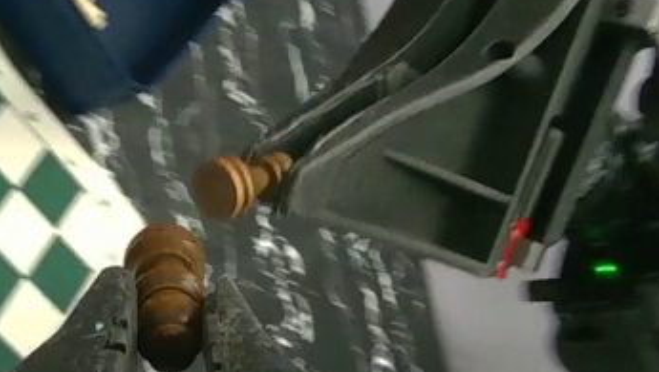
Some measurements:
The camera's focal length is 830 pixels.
Of the blue tray at pixel 151,16 and point 631,60, the shallower in depth is point 631,60.
Looking through the camera, point 384,187 is about 0.237 m away.
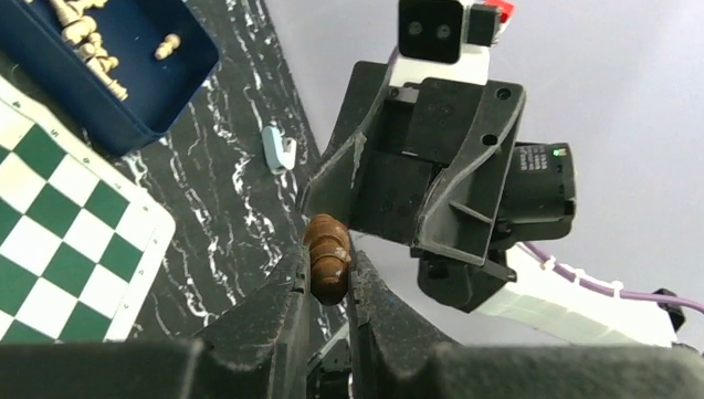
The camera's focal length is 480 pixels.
Of point 273,205 and point 151,167, the shallower in depth is point 151,167.
Looking through the camera, the blue tray at pixel 92,37 is about 0.469 m away.
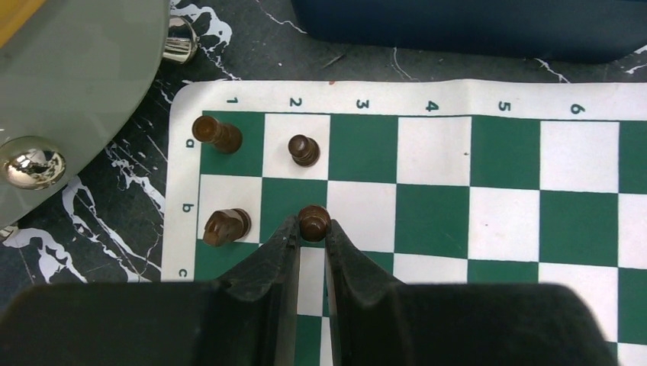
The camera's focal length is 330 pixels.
Of point 464,49 and the dark brown pawn at pixel 313,220, the shallower in depth is the dark brown pawn at pixel 313,220.
Looking through the camera, point 599,181 is about 0.165 m away.
